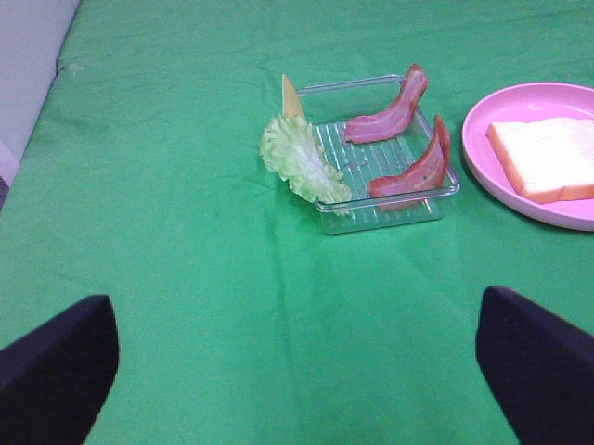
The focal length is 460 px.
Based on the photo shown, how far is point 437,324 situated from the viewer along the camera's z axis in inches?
15.10

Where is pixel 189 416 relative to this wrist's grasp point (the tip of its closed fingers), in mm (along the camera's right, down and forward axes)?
(-79, 130, 226)

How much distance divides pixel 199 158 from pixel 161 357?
0.24 m

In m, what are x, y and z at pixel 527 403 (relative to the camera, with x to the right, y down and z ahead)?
(0.050, 0.044, 0.100)

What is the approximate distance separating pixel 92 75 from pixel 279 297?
1.542 ft

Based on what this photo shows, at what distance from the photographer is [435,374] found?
357mm

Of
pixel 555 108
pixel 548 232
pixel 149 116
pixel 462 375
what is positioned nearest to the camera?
pixel 462 375

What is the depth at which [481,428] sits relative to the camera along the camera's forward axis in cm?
33.0

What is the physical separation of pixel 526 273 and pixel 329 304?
178mm

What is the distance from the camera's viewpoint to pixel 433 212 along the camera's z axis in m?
0.46

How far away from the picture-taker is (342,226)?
455 millimetres

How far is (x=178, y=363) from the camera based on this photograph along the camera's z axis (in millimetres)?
375

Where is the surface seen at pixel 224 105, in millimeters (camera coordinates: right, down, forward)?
(-94, -128, 606)

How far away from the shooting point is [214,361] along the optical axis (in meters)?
0.37

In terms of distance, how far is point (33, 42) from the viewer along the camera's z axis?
0.63 metres

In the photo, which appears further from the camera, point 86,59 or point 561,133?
point 86,59

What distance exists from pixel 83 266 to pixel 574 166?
19.33 inches

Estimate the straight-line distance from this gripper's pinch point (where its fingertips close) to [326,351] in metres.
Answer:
0.27

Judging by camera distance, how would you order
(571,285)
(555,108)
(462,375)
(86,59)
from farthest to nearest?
(86,59) → (555,108) → (571,285) → (462,375)

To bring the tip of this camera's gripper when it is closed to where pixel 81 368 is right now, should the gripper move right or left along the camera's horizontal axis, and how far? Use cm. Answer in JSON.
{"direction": "left", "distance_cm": 4.7}

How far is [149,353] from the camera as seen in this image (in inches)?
15.04

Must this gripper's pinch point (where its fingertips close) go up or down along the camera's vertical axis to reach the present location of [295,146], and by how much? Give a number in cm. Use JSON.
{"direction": "up", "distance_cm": 8.6}

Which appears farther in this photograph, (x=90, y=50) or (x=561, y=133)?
(x=90, y=50)

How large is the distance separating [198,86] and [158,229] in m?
0.25

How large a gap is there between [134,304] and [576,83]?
1.932ft

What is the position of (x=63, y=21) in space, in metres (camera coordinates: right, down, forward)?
(-0.372, -0.290, 0.743)
